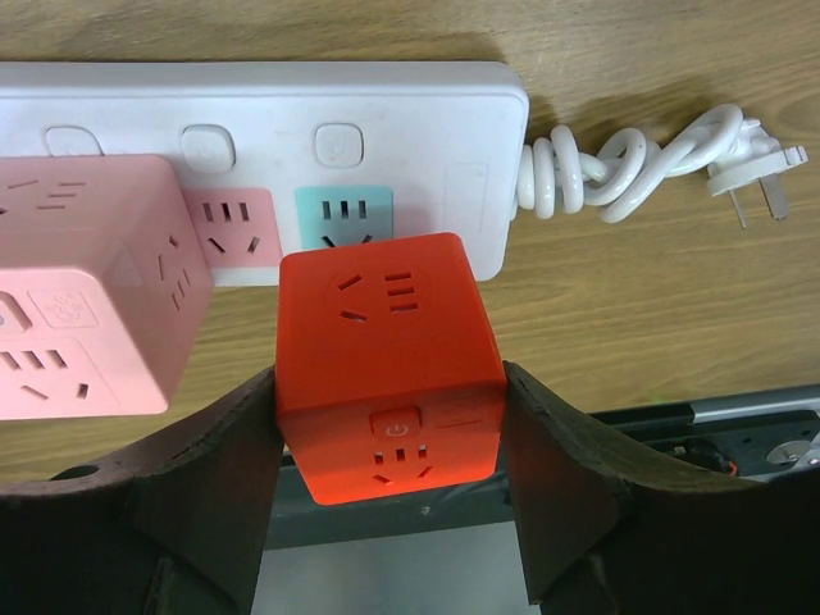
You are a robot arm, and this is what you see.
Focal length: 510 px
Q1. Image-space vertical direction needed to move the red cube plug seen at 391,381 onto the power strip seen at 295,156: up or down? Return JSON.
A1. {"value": "up"}

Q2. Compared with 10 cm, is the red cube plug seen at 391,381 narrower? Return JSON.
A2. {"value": true}

